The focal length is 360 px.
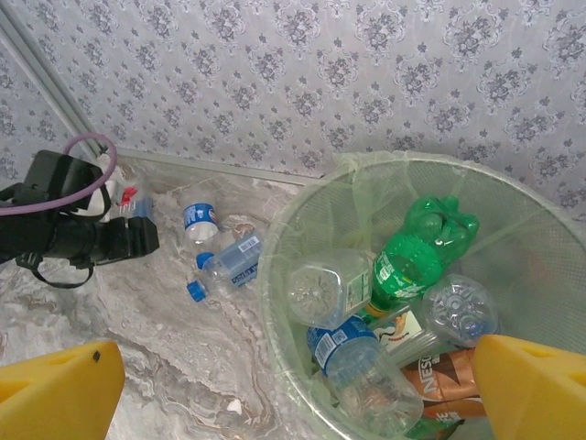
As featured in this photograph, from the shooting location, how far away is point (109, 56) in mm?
655

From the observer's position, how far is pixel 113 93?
73.1 cm

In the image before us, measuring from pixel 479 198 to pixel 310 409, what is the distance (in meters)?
0.25

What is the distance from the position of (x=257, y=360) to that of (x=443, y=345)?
0.28 metres

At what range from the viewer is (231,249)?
1.902ft

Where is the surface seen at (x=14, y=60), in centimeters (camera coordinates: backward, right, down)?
(-67.5, -53.4, -30.5)

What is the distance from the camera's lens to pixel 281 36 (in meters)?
0.53

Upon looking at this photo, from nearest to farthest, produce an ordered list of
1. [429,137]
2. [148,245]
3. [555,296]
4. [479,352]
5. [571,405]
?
1. [571,405]
2. [479,352]
3. [555,296]
4. [148,245]
5. [429,137]

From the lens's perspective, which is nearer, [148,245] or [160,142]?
[148,245]

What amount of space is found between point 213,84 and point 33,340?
52.6cm

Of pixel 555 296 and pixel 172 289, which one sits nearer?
pixel 555 296

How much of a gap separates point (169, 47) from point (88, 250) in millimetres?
364

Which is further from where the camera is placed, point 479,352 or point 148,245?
point 148,245

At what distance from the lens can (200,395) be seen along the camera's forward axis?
0.50m

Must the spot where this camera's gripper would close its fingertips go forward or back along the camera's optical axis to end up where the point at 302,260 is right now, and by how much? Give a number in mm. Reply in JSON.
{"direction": "forward", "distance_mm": 219}

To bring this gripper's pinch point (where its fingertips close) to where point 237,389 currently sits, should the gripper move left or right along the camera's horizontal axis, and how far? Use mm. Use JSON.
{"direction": "left", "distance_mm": 81}

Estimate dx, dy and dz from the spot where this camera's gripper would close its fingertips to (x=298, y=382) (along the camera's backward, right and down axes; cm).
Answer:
(-14.5, 0.2, 7.3)

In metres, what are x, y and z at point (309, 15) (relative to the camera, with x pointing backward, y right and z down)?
(-0.492, 0.022, -0.284)

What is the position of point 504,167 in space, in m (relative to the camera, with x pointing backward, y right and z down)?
(-0.591, 0.351, -0.088)

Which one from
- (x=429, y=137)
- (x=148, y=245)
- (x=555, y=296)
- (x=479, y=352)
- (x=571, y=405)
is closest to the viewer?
(x=571, y=405)

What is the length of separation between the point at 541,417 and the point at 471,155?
59.7 cm

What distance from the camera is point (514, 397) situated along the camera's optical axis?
0.08m

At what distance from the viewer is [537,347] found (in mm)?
81

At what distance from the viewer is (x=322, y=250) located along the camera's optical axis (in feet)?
1.22

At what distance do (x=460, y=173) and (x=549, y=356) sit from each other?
291 mm

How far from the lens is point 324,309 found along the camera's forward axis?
30.1 cm

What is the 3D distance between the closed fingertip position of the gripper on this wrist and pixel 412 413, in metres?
0.26
